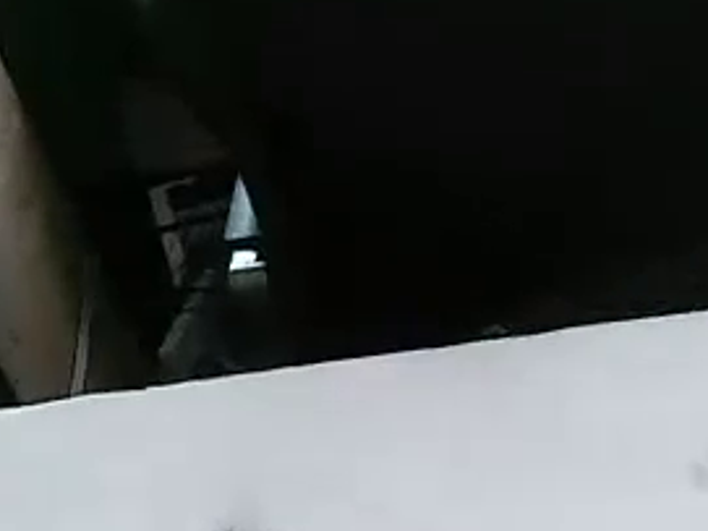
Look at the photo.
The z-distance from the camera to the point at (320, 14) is 61.6 cm.
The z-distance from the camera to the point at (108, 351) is 147.7 cm.
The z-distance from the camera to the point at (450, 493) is 43.4 cm.
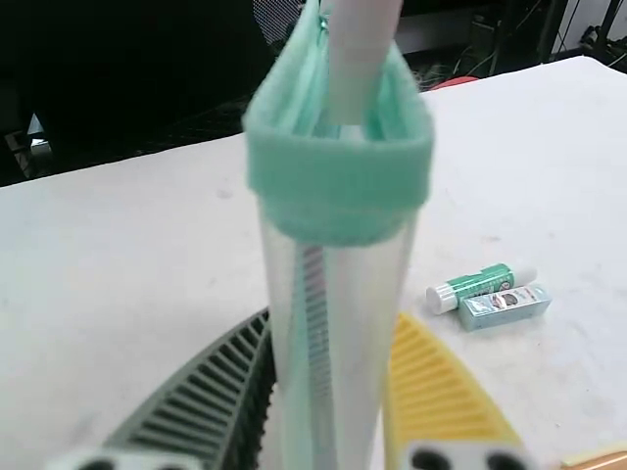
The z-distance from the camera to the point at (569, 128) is 50.4 cm.
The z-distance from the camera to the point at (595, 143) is 47.9 cm.
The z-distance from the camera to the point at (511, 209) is 39.5 cm.
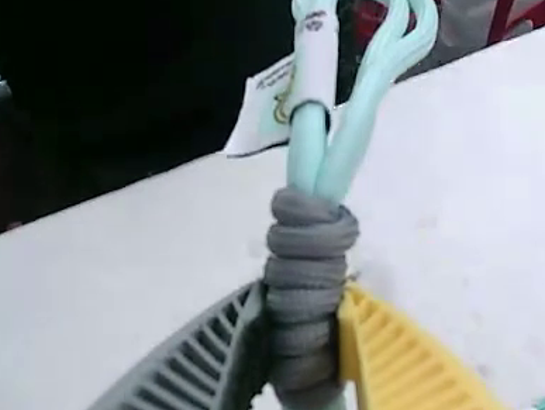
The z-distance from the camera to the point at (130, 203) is 53.5 cm.
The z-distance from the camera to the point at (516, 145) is 51.2 cm.
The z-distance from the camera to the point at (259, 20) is 70.1 cm.
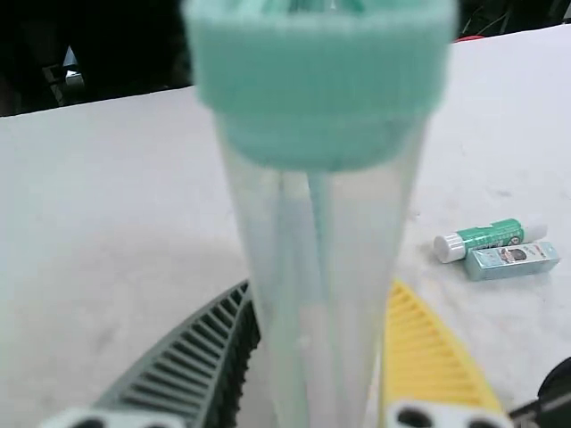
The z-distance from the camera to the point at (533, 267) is 27.6 cm.
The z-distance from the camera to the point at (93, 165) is 37.3 cm.
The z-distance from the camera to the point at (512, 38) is 56.2 cm.
